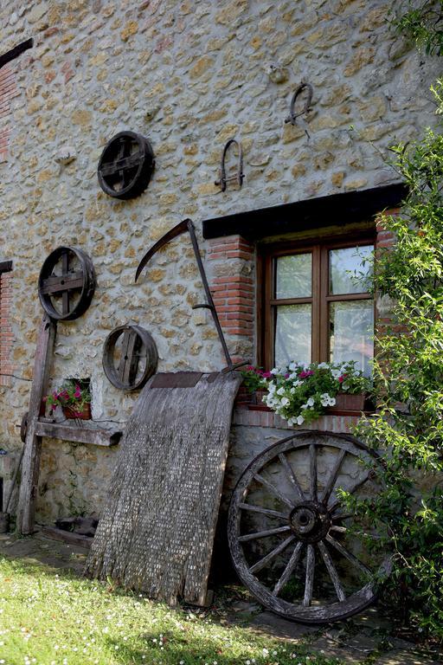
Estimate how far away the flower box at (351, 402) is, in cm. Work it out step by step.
Opposite edges: (335, 402), (364, 403)
Actual size: about 18.5 cm
Size in the image = sqrt((364 - 335)^2 + (403 - 402)^2) = 29 px
Focal length: about 590 px
Distance = focal length * actual size / size in the image = 590 * 18.5 / 29 = 376.4 cm
